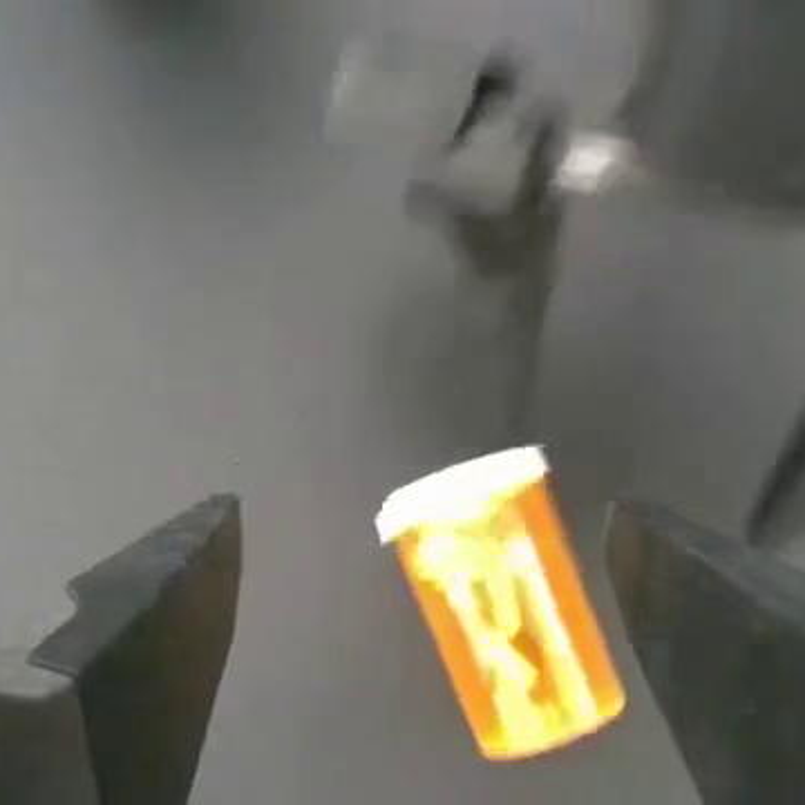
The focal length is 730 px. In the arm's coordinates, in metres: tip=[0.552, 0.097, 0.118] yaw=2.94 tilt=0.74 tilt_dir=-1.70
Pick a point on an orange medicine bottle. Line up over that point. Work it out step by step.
Orange medicine bottle: at (468, 522)
Where the gripper would land: (417, 606)
Gap right in the image ≈ 0.013 m
Gap up in the image ≈ 0.019 m
Image right, in the arm's axes = (cos(yaw), sin(yaw)) = (cos(2.94), sin(2.94)) = (-0.980, 0.200)
Image up, in the arm's axes = (-sin(yaw), cos(yaw)) = (-0.200, -0.980)
Move = gap right * image right + gap up * image up = 0.013 * (-0.980, 0.200) + 0.019 * (-0.200, -0.980) = (-0.017, -0.016) m
New position = tip + move = (0.552, 0.097) + (-0.017, -0.016) = (0.535, 0.081) m
Distance to move = sqrt((-0.017)^2 + (-0.016)^2) = 0.023 m
Lined up before the move (within 0.02 m)? 0.023 >= 0.02, so no
